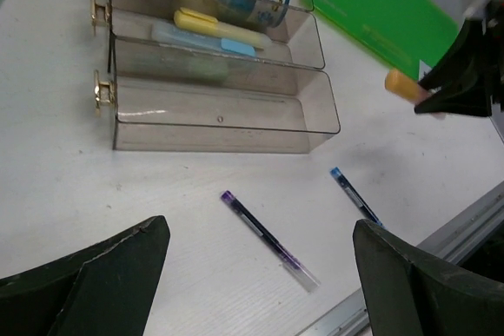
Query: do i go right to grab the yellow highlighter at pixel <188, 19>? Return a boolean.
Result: false
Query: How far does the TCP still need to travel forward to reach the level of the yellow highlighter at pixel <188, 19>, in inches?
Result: 11.4 inches
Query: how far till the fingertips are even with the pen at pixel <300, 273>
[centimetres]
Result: 7.9 centimetres
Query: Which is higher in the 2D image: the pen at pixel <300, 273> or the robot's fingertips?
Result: the robot's fingertips
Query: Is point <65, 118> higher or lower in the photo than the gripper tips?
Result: higher
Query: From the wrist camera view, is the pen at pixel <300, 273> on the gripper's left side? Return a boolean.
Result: false
